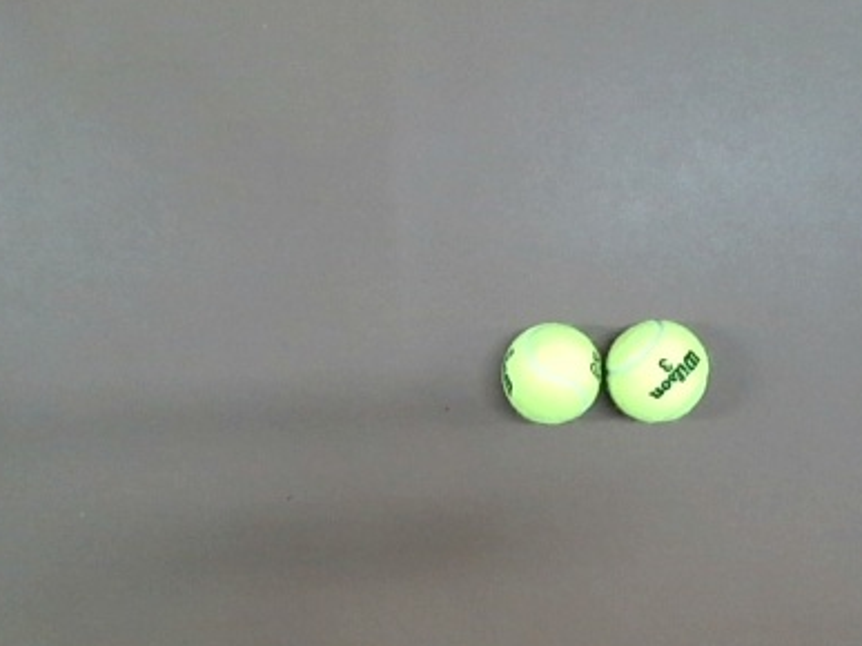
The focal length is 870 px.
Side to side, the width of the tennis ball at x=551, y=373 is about six centimetres.
